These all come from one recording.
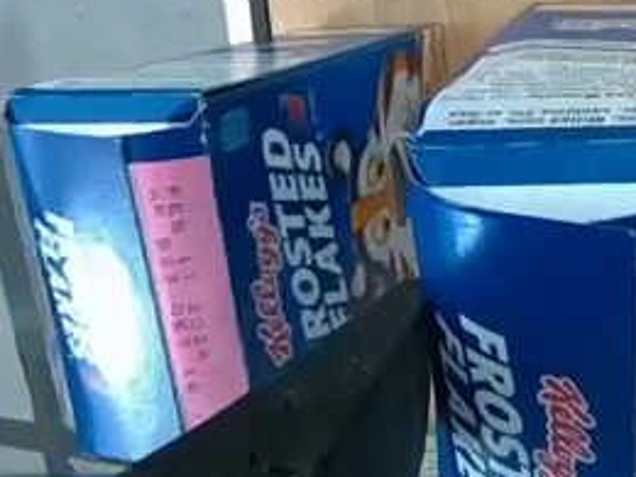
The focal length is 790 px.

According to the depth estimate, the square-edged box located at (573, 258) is 0.08 meters from the camera.
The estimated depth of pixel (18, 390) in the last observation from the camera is 1.77 meters.
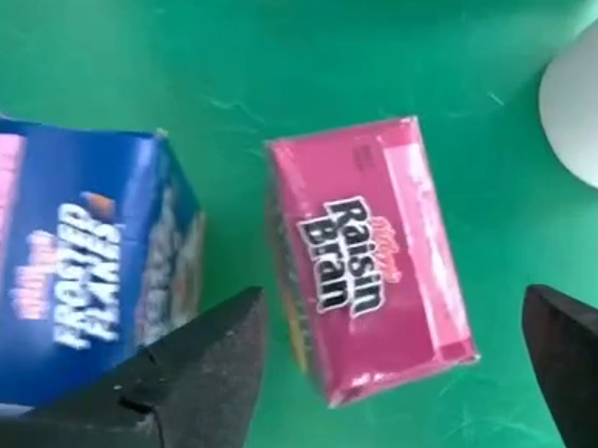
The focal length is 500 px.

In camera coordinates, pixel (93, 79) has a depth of 0.26 meters.
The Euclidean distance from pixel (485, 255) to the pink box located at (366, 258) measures 0.15 meters.
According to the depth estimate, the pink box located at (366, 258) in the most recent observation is 0.13 meters from the camera.
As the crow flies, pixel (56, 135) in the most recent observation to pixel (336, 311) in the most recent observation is 0.08 meters.
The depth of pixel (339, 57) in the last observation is 0.27 meters.
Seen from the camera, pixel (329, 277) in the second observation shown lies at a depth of 0.13 meters.
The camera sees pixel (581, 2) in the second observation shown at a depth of 0.29 meters.
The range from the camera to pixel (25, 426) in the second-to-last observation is 1.80 meters.
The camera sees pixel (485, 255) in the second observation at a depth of 0.26 meters.
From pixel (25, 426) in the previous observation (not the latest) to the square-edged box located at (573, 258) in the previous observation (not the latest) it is 1.86 meters.
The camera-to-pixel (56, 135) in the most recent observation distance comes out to 0.13 meters.
